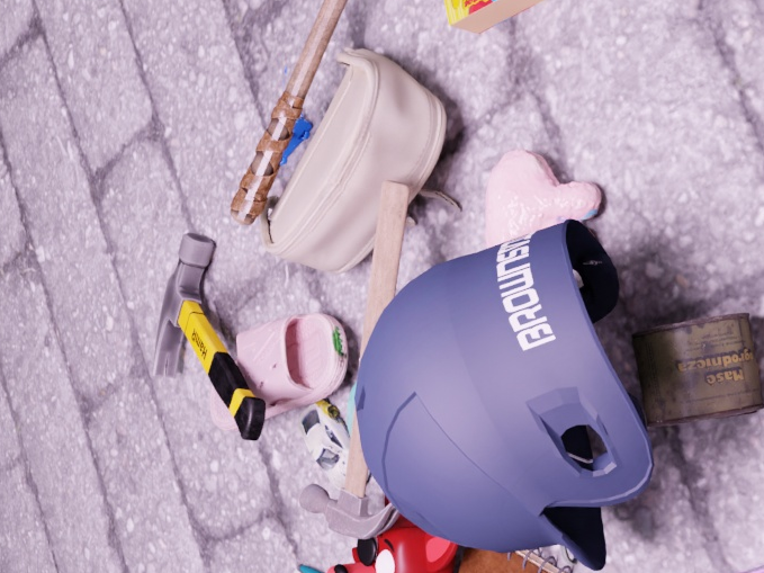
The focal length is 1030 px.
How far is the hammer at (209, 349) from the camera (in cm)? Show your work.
Edges: (187, 233), (252, 441)
Physical size parallel to the image plane ≈ 23.1 cm
Size in the image = √((252 - 187)² + (441 - 233)²) = 218 px
Distance from the camera = focal length · physical size / size in the image = 1030 · 23.1 / 218 = 109.1 cm
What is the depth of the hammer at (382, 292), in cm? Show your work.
Edges: (384, 183), (368, 538)
Physical size parallel to the image plane ≈ 32.0 cm
Size in the image = √((384 - 368)² + (538 - 183)²) = 355 px
Distance from the camera = focal length · physical size / size in the image = 1030 · 32.0 / 355 = 92.8 cm
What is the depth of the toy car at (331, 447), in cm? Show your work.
Edges: (349, 393), (336, 491)
Physical size parallel to the image plane ≈ 10.2 cm
Size in the image = √((349 - 336)² + (491 - 393)²) = 99 px
Distance from the camera = focal length · physical size / size in the image = 1030 · 10.2 / 99 = 106.1 cm
